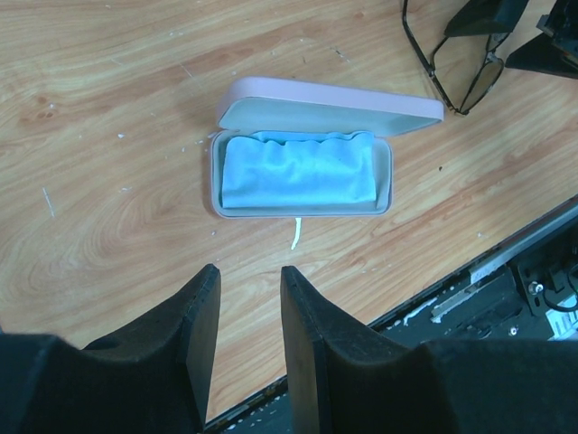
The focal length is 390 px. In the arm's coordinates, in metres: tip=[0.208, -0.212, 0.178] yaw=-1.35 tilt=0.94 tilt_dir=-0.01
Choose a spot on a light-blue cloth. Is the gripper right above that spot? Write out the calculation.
Light-blue cloth: pixel (298, 170)
Where the gripper would land: (190, 249)
Offset right in the image ≈ 0.088 m
Offset up in the image ≈ 0.066 m
Image right, in the arm's axes = (cos(yaw), sin(yaw)) = (cos(-1.35), sin(-1.35)) = (0.219, -0.976)
Image up, in the arm's axes = (-sin(yaw), cos(yaw)) = (0.976, 0.219)
Move = offset right × image right + offset up × image up = 0.088 × (0.219, -0.976) + 0.066 × (0.976, 0.219) = (0.084, -0.071) m
Target = tip + move = (0.208, -0.212) + (0.084, -0.071) = (0.292, -0.283) m
Distance to move = √(0.084² + (-0.071)²) = 0.110 m
Lined up (within 0.02 m)? 0.110 ≥ 0.02, so no
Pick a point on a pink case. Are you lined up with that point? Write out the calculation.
Pink case: pixel (326, 103)
Where the gripper would land: (190, 249)
Offset right in the image ≈ 0.072 m
Offset up in the image ≈ 0.096 m
Image right, in the arm's axes = (cos(yaw), sin(yaw)) = (cos(-1.35), sin(-1.35)) = (0.219, -0.976)
Image up, in the arm's axes = (-sin(yaw), cos(yaw)) = (0.976, 0.219)
Move = offset right × image right + offset up × image up = 0.072 × (0.219, -0.976) + 0.096 × (0.976, 0.219) = (0.109, -0.049) m
Target = tip + move = (0.208, -0.212) + (0.109, -0.049) = (0.317, -0.261) m
Distance to move = √(0.109² + (-0.049)²) = 0.120 m
Lined up (within 0.02 m)? 0.120 ≥ 0.02, so no
